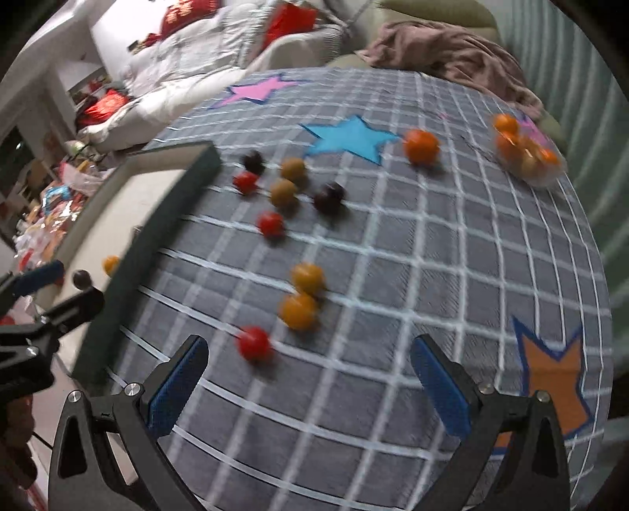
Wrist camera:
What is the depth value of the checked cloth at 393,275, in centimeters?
16.3 cm

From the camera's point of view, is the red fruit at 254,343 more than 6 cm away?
yes

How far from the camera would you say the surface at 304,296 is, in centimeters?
14.7 cm

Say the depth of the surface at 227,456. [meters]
0.114 m

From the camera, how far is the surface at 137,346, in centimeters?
16.0 cm

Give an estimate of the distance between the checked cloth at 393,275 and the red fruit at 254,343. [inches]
4.1 in

